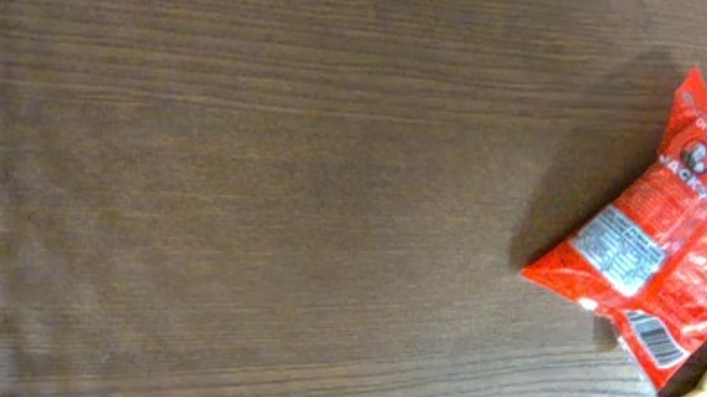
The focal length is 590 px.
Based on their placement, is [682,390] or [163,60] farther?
[682,390]

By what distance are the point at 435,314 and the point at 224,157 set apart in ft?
0.474

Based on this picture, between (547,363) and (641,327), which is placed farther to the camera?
(547,363)

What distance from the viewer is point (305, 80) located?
1.037ft

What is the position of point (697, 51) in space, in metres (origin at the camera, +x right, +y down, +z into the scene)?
(0.205, -0.088, 0.334)

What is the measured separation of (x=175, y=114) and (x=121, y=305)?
104mm

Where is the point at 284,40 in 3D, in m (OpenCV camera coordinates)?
(-0.035, -0.082, 0.314)

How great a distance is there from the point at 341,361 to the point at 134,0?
21.7 cm

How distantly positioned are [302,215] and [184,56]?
0.100 metres

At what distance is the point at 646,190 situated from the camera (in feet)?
0.989

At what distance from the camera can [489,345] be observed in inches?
13.20

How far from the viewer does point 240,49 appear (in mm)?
312

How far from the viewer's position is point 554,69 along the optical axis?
32.7cm

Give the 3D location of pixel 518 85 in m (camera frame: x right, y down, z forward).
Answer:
(0.093, -0.063, 0.326)

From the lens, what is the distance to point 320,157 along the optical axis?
0.320 m

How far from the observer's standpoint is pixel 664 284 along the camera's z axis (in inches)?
11.79

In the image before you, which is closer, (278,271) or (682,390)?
(278,271)

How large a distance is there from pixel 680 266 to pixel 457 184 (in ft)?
0.423

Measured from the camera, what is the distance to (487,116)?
0.326m

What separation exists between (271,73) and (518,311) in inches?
7.59

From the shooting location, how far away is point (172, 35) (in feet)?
1.014
